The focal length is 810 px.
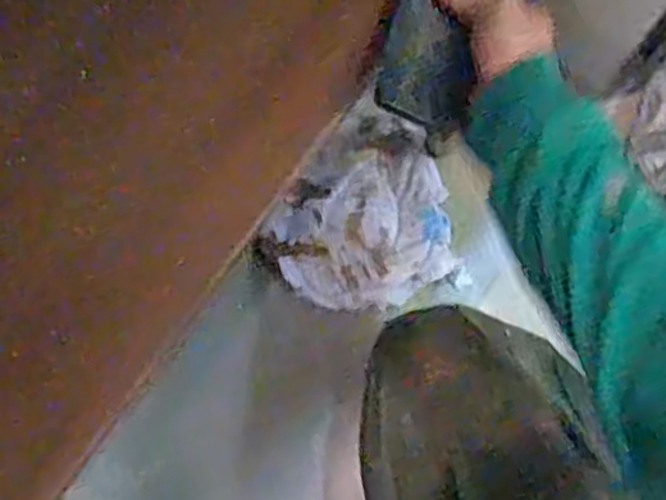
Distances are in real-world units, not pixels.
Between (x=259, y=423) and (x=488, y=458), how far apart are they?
0.250m

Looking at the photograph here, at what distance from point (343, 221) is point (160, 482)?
0.904ft

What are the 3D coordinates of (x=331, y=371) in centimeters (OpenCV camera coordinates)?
(-0.2, 10.6, 71.3)

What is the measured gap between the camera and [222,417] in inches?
27.84

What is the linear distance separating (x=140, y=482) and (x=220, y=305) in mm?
165

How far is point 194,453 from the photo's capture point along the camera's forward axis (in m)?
0.701

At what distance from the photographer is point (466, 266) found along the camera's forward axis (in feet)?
2.357

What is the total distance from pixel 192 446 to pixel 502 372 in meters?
0.286

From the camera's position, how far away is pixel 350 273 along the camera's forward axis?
72.5 cm

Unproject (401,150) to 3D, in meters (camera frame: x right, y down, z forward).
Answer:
(0.061, -0.089, 0.729)

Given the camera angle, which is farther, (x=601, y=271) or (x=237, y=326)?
(x=237, y=326)

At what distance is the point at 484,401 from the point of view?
55.3 centimetres

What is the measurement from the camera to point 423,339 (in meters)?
0.607

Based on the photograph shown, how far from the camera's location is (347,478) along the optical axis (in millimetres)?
688

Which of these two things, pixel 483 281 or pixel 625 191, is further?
pixel 483 281

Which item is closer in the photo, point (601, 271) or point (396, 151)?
point (601, 271)

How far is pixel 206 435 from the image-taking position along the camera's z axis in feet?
2.311

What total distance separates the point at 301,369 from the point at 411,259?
0.138m

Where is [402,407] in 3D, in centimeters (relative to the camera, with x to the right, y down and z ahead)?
(5.1, 11.4, 59.2)

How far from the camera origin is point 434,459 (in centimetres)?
54.1

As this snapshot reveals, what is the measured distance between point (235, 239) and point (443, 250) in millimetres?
186
